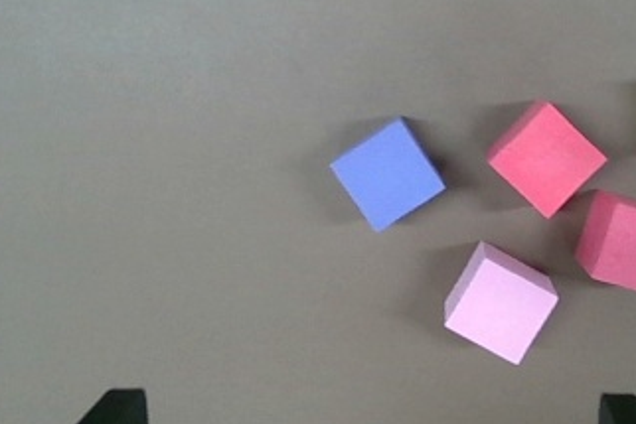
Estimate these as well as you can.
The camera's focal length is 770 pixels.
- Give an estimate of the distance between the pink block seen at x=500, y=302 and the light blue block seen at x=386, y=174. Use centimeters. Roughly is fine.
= 13
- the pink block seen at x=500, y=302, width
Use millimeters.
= 68
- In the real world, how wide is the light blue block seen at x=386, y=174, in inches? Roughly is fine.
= 2
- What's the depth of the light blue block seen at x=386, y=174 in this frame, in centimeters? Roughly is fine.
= 55
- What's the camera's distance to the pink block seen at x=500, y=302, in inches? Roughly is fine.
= 22
